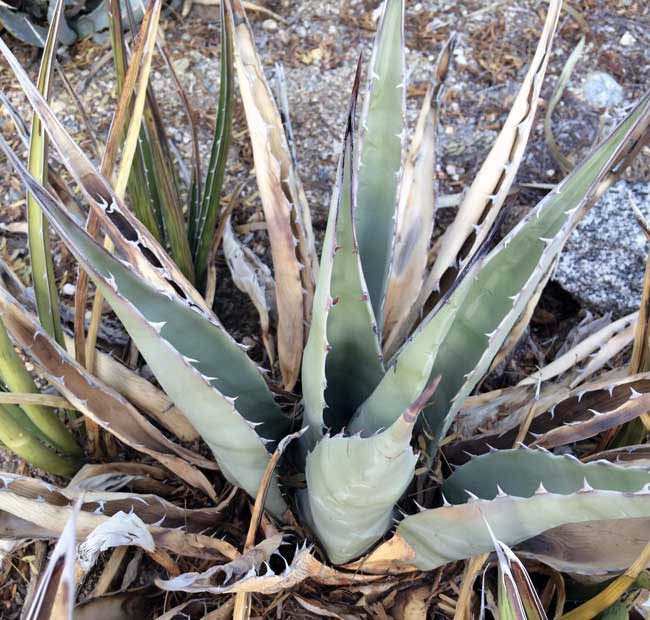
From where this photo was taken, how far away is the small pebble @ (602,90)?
124.4 centimetres.
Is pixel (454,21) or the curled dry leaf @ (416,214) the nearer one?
The curled dry leaf @ (416,214).
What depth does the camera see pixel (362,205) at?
85.2 centimetres.
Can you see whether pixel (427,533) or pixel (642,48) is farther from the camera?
Pixel (642,48).
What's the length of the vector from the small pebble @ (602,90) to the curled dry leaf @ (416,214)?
40.5 centimetres.
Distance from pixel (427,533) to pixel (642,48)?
76.1 centimetres.
